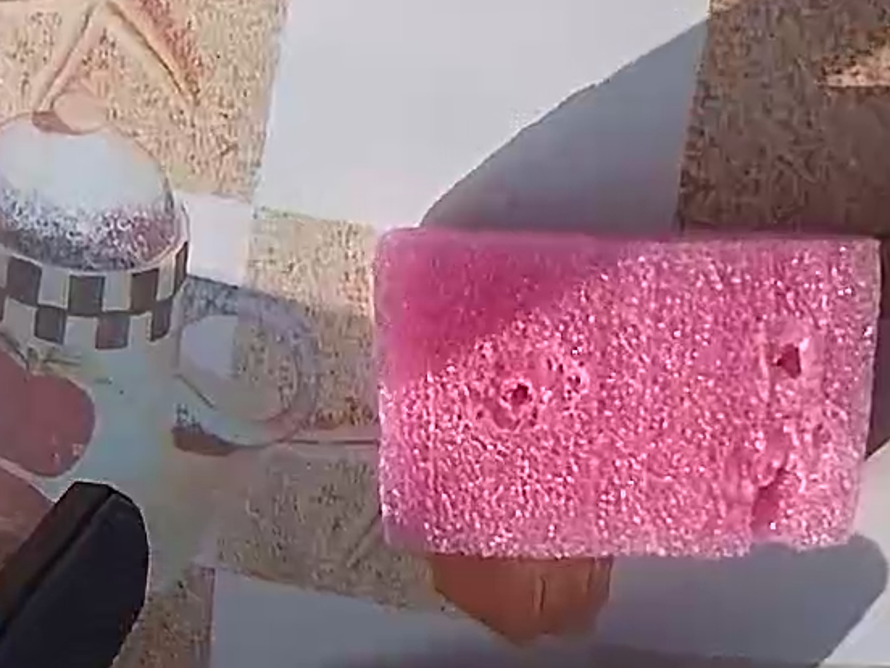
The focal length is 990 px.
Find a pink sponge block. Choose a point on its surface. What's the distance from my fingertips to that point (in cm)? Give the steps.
Where the fingertips would meet: at (557, 469), depth ≈ 13.1 cm
Pink sponge block: at (569, 394), depth ≈ 13.4 cm
Forward = object depth − fingertip depth = 13.4 − 13.1 = 0.3 cm
Right of the fingertips ≈ 0.2 cm
Down from the fingertips ≈ -1.0 cm
Total distance = √(forward² + right² + down²) = √(0.3² + 0.2² + (-1.0)²) = 1.1 cm
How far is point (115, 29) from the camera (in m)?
0.152
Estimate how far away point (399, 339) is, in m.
0.133
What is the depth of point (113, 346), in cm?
15.4
